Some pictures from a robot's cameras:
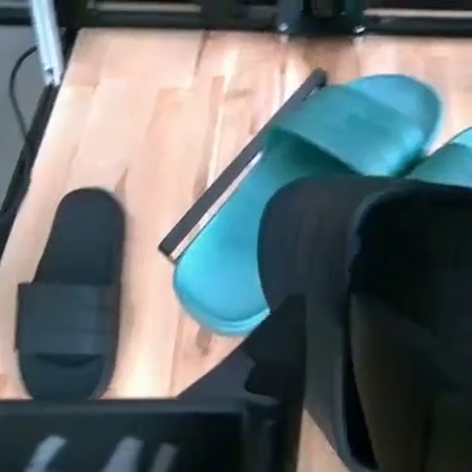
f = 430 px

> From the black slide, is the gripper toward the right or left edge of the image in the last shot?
right
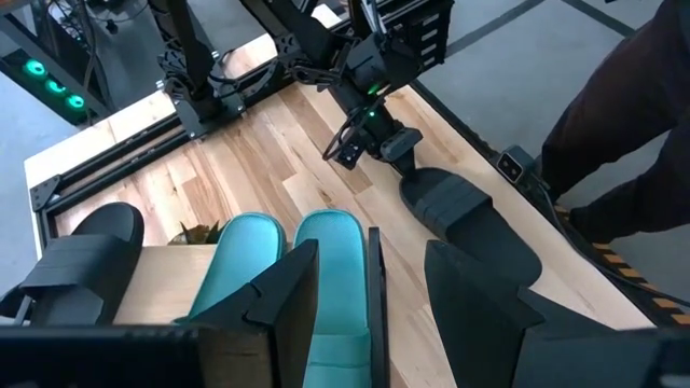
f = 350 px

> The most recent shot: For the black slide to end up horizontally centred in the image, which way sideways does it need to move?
left
